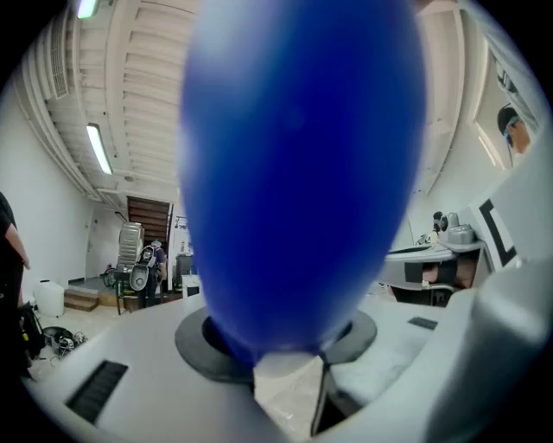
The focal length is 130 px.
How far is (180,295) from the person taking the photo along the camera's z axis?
7.792 ft

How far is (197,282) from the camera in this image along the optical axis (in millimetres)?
2426

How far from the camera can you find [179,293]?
242.5 cm

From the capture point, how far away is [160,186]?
250.1 cm

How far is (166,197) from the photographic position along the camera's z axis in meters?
2.631
